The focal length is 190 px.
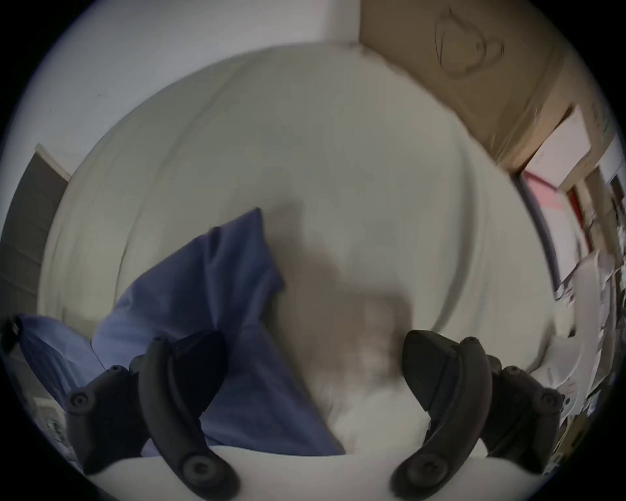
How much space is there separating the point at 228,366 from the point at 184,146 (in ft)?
0.58

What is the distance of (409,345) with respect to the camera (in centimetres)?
6.5

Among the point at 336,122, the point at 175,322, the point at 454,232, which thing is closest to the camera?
the point at 175,322

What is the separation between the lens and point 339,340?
0.261 ft

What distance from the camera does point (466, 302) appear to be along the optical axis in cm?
8.2

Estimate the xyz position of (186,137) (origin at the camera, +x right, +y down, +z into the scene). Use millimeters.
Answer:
(-124, -111, 131)

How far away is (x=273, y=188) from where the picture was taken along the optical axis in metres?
0.10

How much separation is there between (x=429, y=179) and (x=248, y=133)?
141 millimetres

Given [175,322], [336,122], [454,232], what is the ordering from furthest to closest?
[336,122] > [454,232] > [175,322]

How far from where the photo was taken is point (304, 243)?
0.09 meters

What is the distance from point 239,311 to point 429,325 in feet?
0.31

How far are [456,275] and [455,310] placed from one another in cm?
2.1

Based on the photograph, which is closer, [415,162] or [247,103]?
[415,162]

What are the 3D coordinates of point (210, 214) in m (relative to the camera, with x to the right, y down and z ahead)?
(-0.063, -0.022, 0.101)

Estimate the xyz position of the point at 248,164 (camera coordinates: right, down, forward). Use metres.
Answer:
(-0.044, -0.058, 0.112)

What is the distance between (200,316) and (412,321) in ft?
0.33

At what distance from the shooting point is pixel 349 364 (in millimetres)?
75

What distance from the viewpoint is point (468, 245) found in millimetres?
92

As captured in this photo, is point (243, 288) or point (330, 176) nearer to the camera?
point (243, 288)

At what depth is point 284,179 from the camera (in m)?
0.11

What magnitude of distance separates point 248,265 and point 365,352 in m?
0.07

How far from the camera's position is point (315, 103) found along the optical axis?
0.13 metres

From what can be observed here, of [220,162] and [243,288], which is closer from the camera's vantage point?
[243,288]
